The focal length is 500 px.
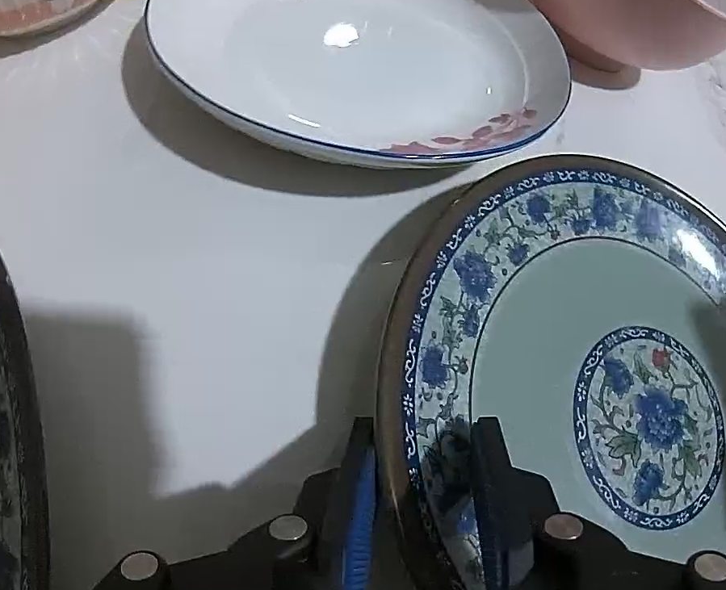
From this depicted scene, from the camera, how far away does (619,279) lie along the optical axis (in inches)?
6.34

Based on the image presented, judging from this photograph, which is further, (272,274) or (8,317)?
(272,274)

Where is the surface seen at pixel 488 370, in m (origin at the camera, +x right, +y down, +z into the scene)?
(0.035, 0.021, 0.135)

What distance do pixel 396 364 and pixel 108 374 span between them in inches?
3.07

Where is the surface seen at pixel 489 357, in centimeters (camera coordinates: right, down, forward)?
(3.6, 1.8, 13.7)

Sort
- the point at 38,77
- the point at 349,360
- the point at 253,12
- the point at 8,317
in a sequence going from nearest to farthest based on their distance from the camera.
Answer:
the point at 8,317 < the point at 349,360 < the point at 38,77 < the point at 253,12

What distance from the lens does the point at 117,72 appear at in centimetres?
16.8

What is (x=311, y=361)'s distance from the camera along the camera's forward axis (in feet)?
0.444

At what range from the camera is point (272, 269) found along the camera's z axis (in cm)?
14.5

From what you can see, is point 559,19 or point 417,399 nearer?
point 417,399

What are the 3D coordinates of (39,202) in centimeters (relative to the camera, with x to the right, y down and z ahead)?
(-10.9, -3.1, 13.8)

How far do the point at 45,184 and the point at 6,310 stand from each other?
0.203 feet

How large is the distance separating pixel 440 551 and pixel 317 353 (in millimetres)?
63

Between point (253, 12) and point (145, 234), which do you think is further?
point (253, 12)

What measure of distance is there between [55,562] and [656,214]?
232mm

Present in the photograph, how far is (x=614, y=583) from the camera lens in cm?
5.6

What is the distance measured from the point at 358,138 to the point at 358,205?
0.097ft

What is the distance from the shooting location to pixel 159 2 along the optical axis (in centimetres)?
14.9

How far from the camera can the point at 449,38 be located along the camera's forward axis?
0.210m

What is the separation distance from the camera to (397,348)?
0.118m

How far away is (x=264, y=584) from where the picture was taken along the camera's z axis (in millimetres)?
65

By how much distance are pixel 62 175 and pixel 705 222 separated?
0.808ft

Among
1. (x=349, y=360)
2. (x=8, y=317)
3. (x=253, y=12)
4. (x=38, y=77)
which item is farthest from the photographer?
(x=253, y=12)
